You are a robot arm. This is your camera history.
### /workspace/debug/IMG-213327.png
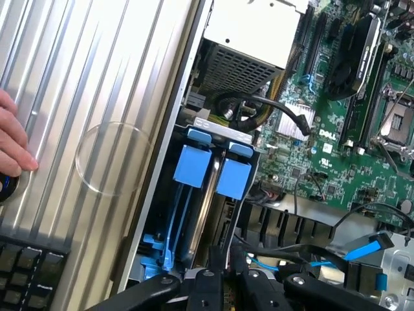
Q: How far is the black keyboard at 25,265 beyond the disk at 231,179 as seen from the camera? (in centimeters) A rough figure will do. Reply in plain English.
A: Close to 9 cm.
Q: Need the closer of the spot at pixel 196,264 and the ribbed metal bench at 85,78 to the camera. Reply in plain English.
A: The spot at pixel 196,264 is nearer.
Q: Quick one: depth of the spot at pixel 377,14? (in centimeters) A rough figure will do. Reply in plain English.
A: Around 29 cm.
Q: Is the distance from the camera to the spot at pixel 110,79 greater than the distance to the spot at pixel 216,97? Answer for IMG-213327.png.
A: yes
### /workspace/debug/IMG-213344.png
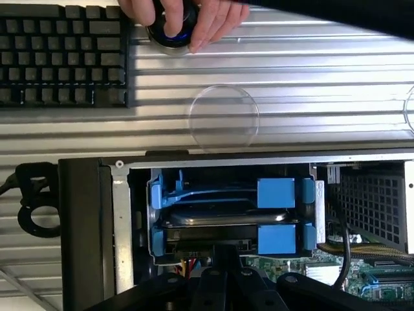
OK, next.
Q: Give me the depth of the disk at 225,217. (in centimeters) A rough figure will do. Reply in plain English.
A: Around 18 cm.
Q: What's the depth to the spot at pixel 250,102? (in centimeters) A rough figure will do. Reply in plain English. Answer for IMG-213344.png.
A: The depth is 34 cm.
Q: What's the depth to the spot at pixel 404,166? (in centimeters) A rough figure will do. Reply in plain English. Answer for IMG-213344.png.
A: Looks like 17 cm.
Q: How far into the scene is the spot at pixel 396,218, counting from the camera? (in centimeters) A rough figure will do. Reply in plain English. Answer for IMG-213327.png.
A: Maybe 37 cm.
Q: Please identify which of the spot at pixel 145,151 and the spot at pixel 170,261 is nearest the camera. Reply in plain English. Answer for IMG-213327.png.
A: the spot at pixel 170,261
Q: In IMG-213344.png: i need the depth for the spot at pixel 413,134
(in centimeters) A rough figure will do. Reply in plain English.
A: Somewhere near 35 cm.
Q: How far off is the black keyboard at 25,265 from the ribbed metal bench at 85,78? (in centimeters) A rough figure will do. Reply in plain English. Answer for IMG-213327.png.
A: Close to 23 cm.
